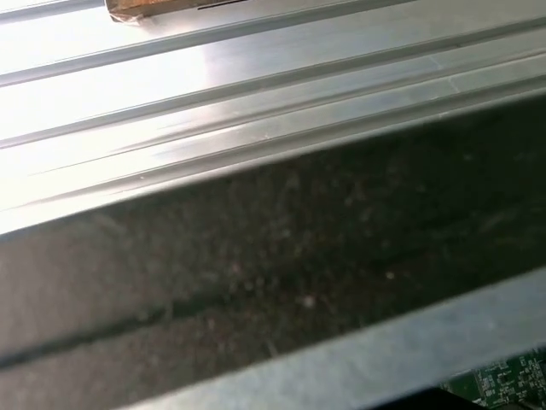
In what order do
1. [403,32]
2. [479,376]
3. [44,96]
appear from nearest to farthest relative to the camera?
[479,376]
[44,96]
[403,32]

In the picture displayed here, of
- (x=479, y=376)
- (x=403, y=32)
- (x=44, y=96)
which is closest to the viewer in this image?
(x=479, y=376)

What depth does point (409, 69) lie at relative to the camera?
215 mm

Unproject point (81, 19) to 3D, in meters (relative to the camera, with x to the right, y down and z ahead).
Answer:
(-0.117, -0.116, 0.204)

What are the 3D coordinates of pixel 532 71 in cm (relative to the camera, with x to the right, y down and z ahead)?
(17.1, -9.0, 22.0)

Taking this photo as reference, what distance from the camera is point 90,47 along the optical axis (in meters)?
0.20

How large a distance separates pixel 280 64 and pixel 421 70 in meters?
0.09

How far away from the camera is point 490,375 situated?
0.17 m

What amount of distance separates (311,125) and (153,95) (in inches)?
3.80

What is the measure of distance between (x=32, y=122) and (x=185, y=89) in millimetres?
90

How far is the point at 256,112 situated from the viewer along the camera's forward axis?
20.4cm

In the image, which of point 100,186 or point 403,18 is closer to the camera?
point 100,186

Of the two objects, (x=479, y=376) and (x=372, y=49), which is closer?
(x=479, y=376)

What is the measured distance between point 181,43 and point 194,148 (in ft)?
0.22

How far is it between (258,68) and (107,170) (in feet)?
0.36

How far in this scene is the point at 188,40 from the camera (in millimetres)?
207

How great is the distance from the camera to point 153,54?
0.20 meters

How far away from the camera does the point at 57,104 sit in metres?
0.20

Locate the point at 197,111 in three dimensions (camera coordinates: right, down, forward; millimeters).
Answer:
(-45, -58, 201)

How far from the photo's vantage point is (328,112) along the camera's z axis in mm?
207

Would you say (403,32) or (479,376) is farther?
(403,32)

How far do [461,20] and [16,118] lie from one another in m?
0.28

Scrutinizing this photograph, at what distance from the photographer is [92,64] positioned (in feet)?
0.66
